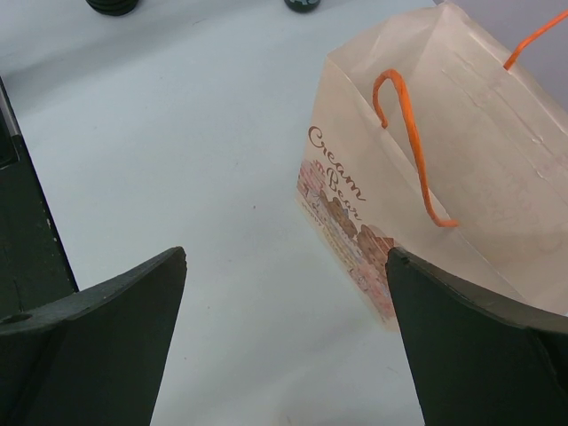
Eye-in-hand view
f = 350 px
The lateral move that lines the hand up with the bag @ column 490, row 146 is 177 mm right.
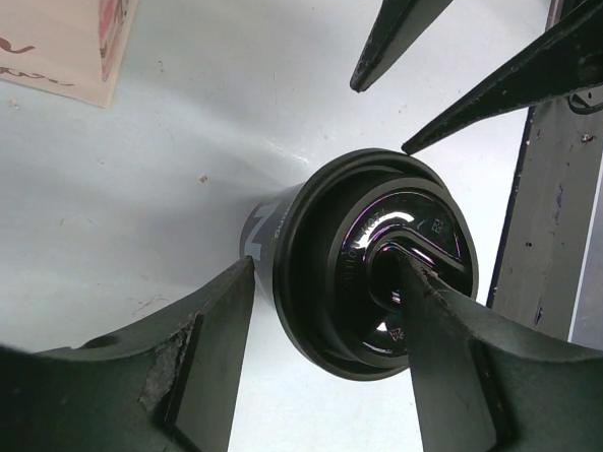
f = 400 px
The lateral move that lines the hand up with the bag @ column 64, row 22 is 69 mm left.
